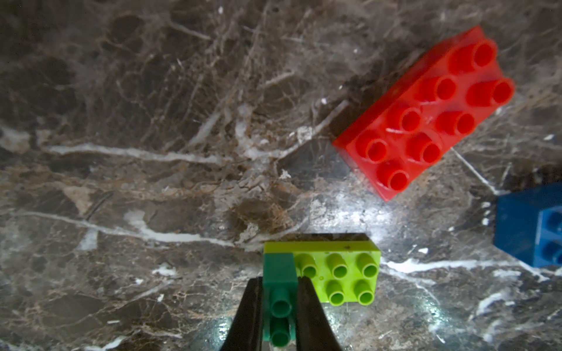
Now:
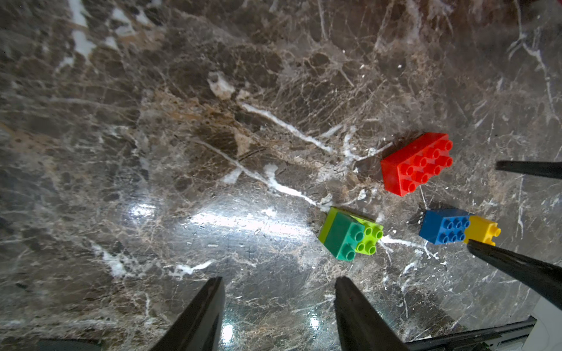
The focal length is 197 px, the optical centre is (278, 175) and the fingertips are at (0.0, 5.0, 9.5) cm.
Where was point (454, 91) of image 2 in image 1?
out of view
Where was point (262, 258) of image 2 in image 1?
[186, 327]
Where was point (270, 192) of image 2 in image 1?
[151, 245]
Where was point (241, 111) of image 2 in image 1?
[53, 157]
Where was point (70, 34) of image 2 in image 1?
out of view
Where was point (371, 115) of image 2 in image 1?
[274, 72]
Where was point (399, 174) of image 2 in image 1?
[358, 162]
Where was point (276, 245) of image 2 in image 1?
[197, 309]
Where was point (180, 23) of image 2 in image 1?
out of view
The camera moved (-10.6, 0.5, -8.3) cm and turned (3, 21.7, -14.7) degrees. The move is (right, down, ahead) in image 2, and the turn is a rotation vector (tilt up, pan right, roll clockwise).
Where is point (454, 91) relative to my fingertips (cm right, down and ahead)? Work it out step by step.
Match in image 1: out of view, so can't triangulate
Depth ≈ 20.0 cm
Right of the camera ≈ 18.0 cm
Down from the camera ≈ -8.0 cm
From the fingertips = (right, down, depth) - fingertips = (18.0, -8.0, 20.0) - (0.0, 5.0, 9.5) = (18.0, -13.0, 10.5) cm
Is that point where the fingertips would close? no
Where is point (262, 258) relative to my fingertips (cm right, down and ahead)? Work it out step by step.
Match in image 1: (186, 327)
Lens distortion: small
Corrected for the turn = (186, 327) rotated by (-3, -21.7, 14.7) degrees = (-2, 356)
Shift in x = -2 - 262 = -264 px
Pixels from centre = -2 - 278 = -280 px
Depth = (focal length · move right - pixels from centre · move ahead) / shift = (197 · (-10.6) - (-280) · (-8.3)) / (-264) = (-2088.2 - 2324) / (-264) = -4412.2 / (-264) = 16.7 cm
Right of the camera ≈ -1.3 cm
Down from the camera ≈ 6.6 cm
From the fingertips = (right, down, depth) - fingertips = (-1.3, 6.6, 16.7) - (0.0, 5.0, 9.5) = (-1.3, 1.6, 7.2) cm
Is that point where the fingertips would close? no
